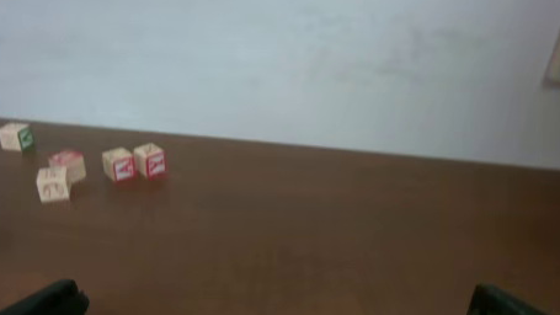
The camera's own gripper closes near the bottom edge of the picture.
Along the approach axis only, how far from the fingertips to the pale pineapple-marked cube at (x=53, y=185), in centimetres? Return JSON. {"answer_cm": 33}
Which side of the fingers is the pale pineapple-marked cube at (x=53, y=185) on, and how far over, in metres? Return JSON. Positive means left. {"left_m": 0.26}
